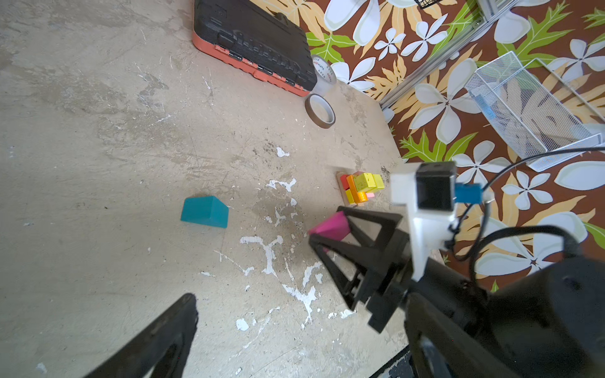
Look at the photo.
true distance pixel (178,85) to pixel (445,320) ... 41.1cm
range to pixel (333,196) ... 46.1cm
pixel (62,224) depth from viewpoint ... 20.4cm
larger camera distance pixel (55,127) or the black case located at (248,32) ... the black case located at (248,32)
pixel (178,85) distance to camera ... 33.9cm
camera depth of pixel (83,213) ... 21.6cm
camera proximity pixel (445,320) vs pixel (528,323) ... pixel (445,320)
